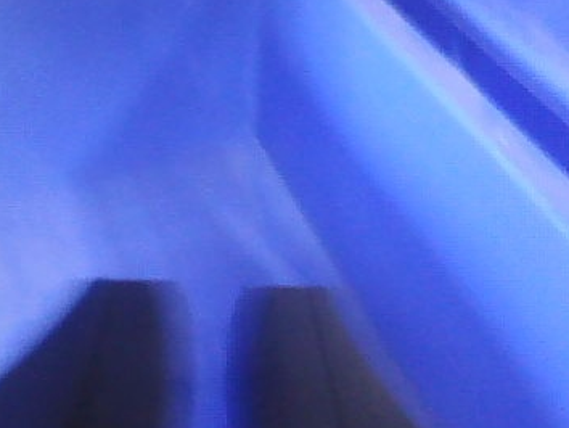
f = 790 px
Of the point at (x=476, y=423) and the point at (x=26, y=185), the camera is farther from the point at (x=26, y=185).
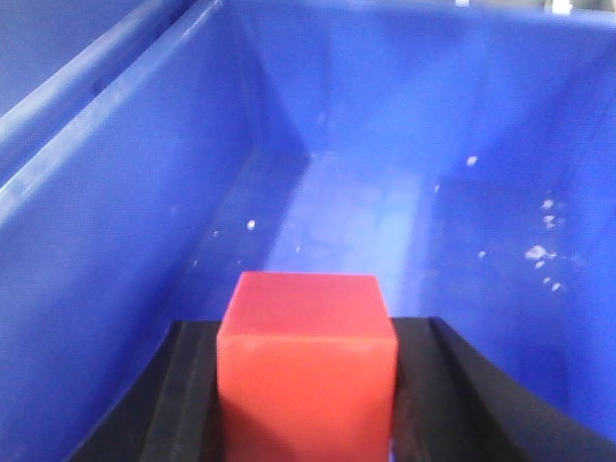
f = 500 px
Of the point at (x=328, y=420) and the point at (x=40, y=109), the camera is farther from the point at (x=40, y=109).
